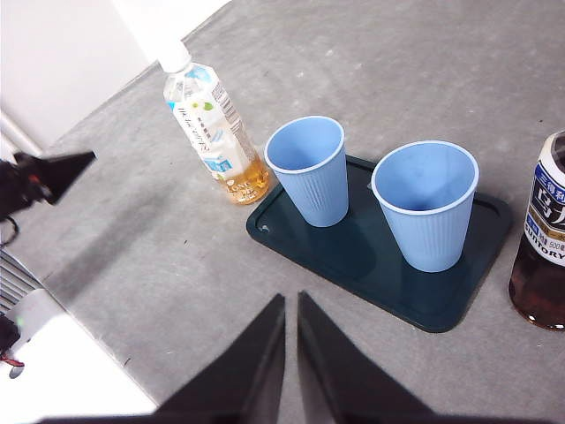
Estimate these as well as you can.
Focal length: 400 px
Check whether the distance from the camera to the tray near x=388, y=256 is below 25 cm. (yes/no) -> no
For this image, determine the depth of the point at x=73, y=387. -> Seen from the camera, the point at x=73, y=387 lies at a depth of 43.0 cm.
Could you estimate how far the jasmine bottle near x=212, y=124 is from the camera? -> The camera sees the jasmine bottle near x=212, y=124 at a depth of 44.1 cm.
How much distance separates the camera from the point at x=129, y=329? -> The distance between the lens and the point at x=129, y=329 is 45.7 cm.
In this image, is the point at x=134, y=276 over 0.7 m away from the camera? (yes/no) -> no
